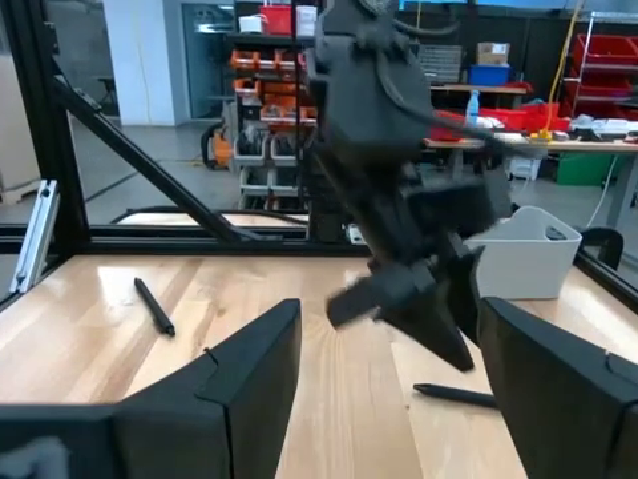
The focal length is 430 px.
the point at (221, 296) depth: 20.6 in
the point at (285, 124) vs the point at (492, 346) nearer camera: the point at (492, 346)
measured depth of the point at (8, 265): 99.5 in
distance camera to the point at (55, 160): 22.8 in
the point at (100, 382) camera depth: 15.0 in
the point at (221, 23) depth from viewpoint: 201.3 in
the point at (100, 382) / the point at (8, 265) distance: 104.4 in
